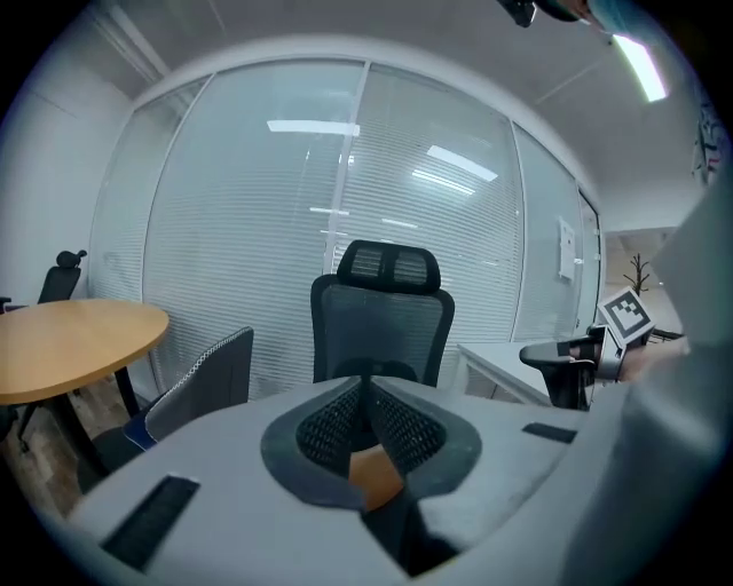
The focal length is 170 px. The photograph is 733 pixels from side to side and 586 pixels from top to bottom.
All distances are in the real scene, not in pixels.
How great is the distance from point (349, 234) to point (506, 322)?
0.998 meters

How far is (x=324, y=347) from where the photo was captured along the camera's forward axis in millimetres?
559

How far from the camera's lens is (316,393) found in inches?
3.22

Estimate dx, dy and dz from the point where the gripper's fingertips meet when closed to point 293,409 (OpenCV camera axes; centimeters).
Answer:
(-4.0, -0.1, -4.4)

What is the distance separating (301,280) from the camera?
0.690m

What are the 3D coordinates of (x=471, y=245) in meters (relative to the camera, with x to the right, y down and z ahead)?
(0.527, -0.238, 0.778)

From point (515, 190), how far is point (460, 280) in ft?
2.517

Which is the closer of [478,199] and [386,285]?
[386,285]

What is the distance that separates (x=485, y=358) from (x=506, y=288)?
0.484 m

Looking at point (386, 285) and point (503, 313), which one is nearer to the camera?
point (386, 285)

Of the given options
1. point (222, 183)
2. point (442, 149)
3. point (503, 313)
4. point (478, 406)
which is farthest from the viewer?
point (503, 313)

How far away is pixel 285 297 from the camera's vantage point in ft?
2.251

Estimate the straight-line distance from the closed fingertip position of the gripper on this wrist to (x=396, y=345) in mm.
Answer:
504

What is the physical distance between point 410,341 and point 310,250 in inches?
20.80

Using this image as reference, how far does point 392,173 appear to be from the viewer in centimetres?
69.1

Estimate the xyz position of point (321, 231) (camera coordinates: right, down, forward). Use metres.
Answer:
(-0.186, -0.252, 0.680)

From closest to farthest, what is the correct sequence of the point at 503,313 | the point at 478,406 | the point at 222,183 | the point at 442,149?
the point at 478,406 → the point at 222,183 → the point at 442,149 → the point at 503,313

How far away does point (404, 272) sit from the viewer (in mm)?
613

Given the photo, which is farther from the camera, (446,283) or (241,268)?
(446,283)

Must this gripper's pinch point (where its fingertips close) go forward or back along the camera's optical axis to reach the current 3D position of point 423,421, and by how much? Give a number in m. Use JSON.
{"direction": "back", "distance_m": 0.046}

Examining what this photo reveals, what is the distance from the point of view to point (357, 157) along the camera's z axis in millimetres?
663

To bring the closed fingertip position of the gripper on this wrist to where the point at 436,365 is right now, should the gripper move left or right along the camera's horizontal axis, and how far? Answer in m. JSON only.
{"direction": "right", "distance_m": 0.250}

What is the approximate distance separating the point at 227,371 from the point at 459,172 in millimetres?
1257

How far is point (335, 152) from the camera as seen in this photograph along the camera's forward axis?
649mm

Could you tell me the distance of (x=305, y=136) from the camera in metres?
0.619

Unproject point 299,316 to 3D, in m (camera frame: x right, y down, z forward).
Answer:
(-0.282, 0.101, 0.701)

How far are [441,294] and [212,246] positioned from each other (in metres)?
0.993
